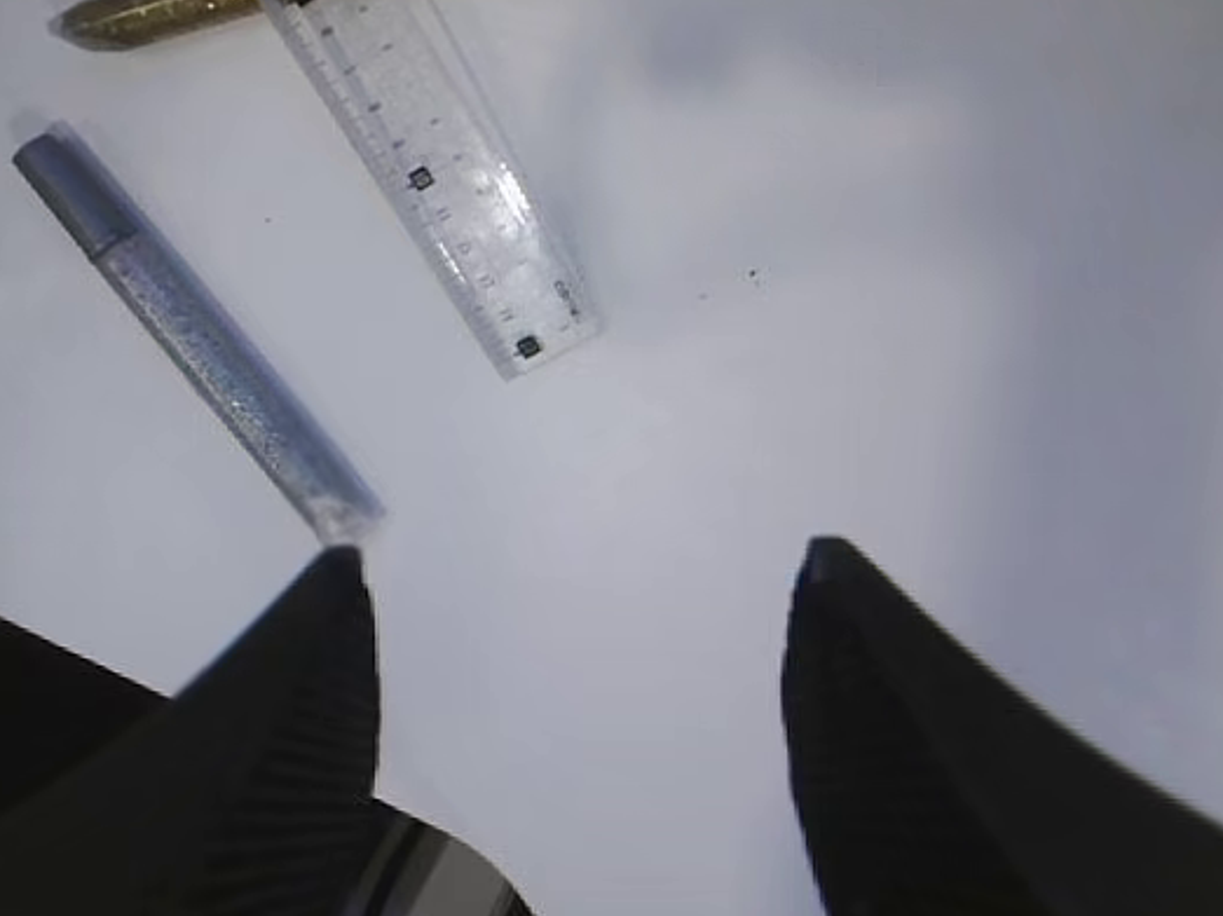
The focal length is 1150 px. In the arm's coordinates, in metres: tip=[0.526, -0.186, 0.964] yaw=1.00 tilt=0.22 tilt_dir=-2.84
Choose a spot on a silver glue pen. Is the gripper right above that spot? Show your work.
Silver glue pen: at (193, 329)
Spot straight below the gripper: (675, 246)
Offset right in the picture ≈ -0.123 m
Offset up in the picture ≈ -0.025 m
Picture right, in the arm's axes = (cos(yaw), sin(yaw)) = (cos(1.00), sin(1.00)) = (0.540, 0.841)
Picture up, in the arm's axes = (-sin(yaw), cos(yaw)) = (-0.841, 0.540)
Move = offset right × picture right + offset up × picture up = -0.123 × (0.540, 0.841) + (-0.025) × (-0.841, 0.540) = (-0.045, -0.117) m
Target = tip + move = (0.526, -0.186) + (-0.045, -0.117) = (0.481, -0.303) m
Length of the move = √((-0.045)² + (-0.117)²) = 0.125 m
Lined up (within 0.02 m)? 0.125 ≥ 0.02, so no
